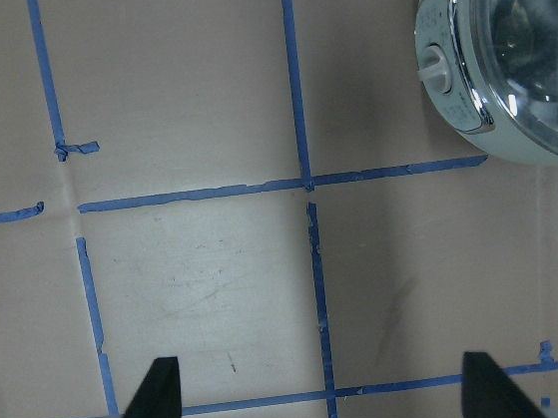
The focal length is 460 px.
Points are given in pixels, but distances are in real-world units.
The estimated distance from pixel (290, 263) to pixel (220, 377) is 0.150 m.
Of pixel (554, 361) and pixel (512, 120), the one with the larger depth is pixel (554, 361).
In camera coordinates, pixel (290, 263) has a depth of 0.485 m.
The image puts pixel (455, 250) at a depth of 0.484 m.
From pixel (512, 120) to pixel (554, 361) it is 0.323 m.
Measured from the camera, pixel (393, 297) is 0.493 m away.
